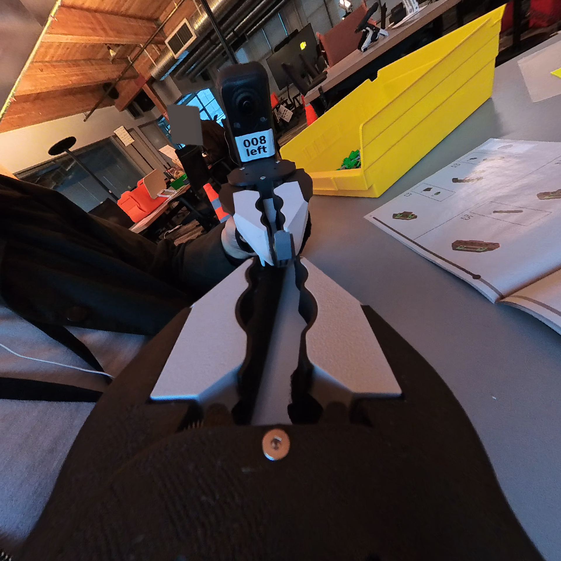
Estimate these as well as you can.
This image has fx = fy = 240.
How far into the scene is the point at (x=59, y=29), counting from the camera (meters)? About 3.282 m.
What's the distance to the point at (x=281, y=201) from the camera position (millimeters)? Maybe 208 mm.
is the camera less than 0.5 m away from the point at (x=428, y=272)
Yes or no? Yes
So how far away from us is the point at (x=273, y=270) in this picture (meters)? The depth is 0.318 m.
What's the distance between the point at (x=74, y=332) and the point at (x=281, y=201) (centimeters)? My estimate is 26.0 cm.
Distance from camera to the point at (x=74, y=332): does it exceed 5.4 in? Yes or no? Yes
